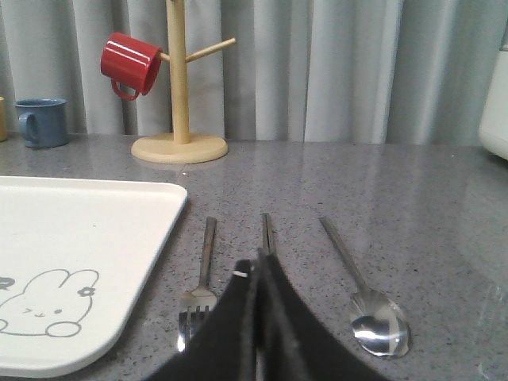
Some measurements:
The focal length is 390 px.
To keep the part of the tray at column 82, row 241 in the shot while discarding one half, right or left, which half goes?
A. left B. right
B
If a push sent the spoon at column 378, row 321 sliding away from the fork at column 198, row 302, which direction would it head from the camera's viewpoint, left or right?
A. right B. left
A
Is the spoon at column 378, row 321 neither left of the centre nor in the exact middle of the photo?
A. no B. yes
B
